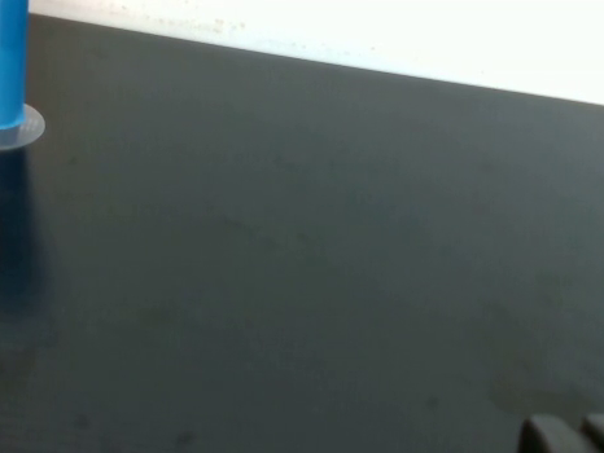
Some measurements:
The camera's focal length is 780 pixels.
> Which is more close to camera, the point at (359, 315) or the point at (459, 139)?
point at (359, 315)
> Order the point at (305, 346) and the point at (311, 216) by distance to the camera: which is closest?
point at (305, 346)
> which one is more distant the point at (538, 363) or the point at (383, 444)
point at (538, 363)
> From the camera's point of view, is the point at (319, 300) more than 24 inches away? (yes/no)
no
